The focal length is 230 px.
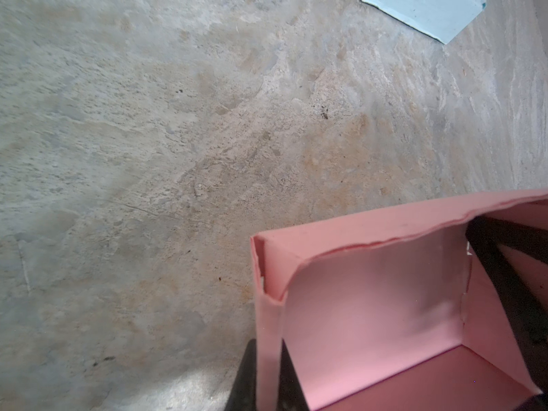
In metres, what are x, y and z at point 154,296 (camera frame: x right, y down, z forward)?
(-0.065, 0.046, 0.121)

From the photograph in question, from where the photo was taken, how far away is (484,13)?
386 millimetres

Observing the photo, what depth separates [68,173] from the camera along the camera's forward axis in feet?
0.373

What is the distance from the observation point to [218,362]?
12.9cm

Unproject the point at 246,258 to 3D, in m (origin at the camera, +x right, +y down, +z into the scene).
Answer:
(-0.018, 0.033, 0.147)

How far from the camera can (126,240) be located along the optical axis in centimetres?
12.0

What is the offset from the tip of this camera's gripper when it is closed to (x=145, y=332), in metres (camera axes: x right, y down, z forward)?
(-0.064, 0.007, 0.025)

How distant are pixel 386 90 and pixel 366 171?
9.2cm

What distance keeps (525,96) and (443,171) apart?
30.5 centimetres

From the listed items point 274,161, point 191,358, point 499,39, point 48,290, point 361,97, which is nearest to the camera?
point 48,290

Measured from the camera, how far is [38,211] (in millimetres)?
106

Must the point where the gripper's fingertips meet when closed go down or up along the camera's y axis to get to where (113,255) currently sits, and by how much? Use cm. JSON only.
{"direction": "up", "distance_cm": 3.2}

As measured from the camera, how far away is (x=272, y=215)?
16.1cm

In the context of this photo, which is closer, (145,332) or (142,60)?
(145,332)

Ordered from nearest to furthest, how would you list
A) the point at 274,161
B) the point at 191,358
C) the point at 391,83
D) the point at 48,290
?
the point at 48,290 → the point at 191,358 → the point at 274,161 → the point at 391,83

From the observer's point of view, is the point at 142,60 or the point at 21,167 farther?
the point at 142,60

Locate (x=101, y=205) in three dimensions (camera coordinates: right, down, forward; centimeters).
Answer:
(-9.1, 0.0, 11.7)

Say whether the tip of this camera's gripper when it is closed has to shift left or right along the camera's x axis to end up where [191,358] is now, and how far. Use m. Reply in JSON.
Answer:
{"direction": "left", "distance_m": 0.042}

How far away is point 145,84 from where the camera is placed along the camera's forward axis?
5.44 inches

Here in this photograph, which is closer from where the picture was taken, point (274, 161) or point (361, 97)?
point (274, 161)

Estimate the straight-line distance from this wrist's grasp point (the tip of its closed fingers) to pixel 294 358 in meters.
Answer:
0.035

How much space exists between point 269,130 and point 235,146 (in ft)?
0.100

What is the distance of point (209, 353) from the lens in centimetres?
12.8

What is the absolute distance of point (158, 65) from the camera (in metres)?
0.144

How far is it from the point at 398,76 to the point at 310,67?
0.117 metres

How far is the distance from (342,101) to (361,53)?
61mm

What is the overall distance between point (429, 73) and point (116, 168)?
33.8 centimetres
